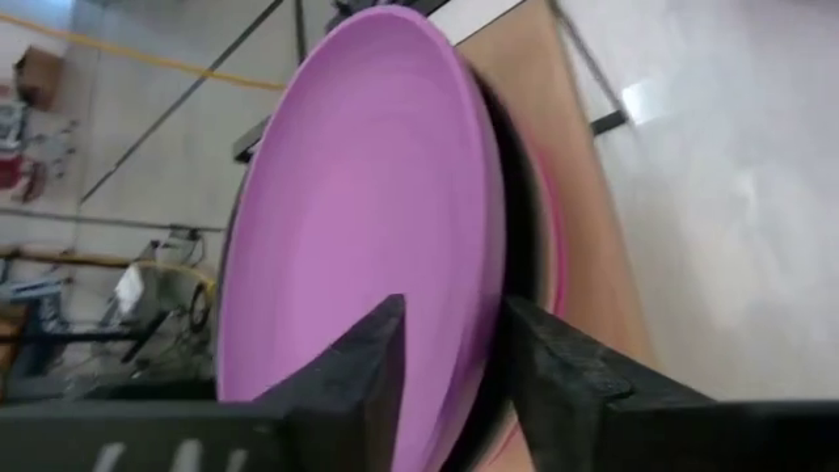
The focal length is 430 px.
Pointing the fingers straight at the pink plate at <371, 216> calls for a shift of 31 millimetres left and 4 millimetres up.
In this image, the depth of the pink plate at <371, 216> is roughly 175 millimetres.
